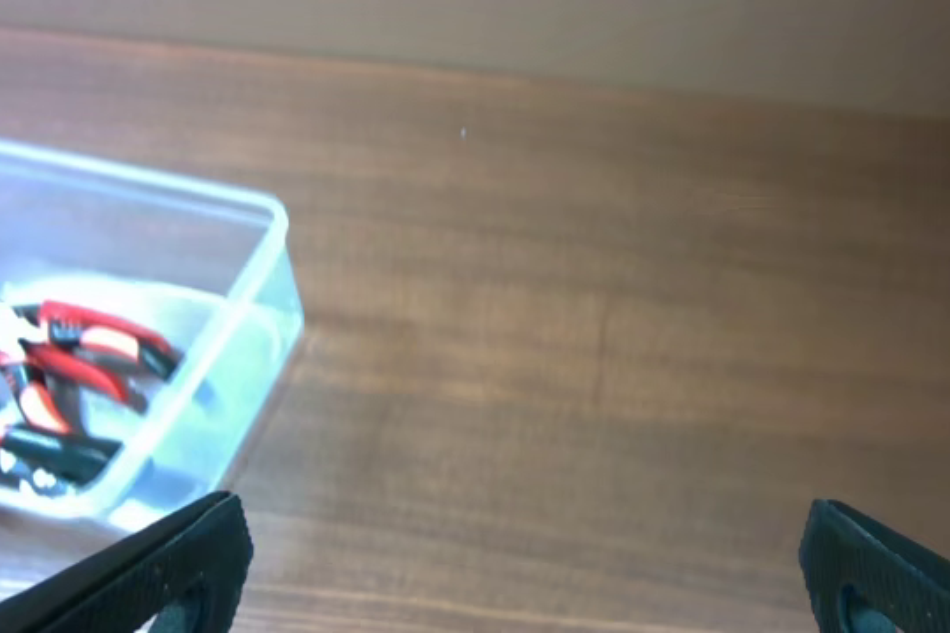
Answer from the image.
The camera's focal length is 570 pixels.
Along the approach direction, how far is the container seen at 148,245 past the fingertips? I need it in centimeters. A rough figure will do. 33 cm.
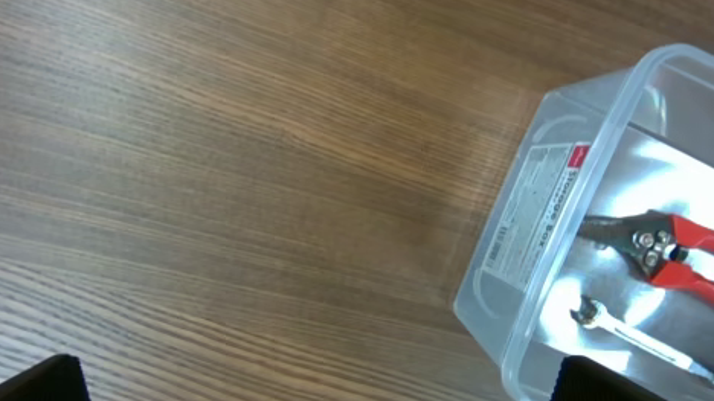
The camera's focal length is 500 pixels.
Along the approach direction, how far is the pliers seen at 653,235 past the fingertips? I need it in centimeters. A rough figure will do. 22 cm.
